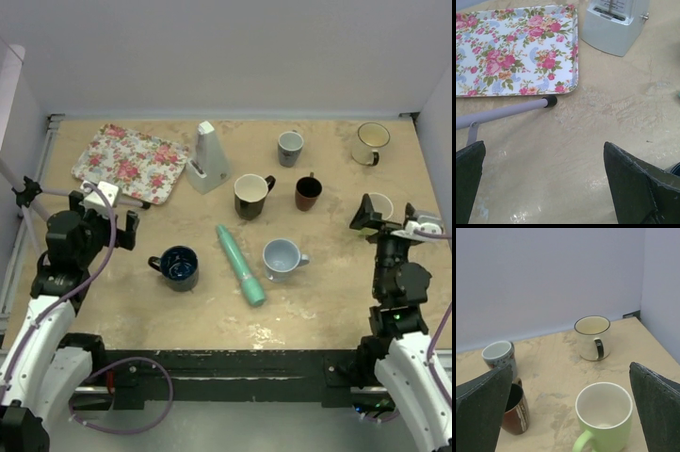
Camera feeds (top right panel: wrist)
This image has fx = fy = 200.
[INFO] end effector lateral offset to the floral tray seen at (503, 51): Left: 9.4 centimeters
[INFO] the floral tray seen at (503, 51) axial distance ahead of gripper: 27.9 centimeters
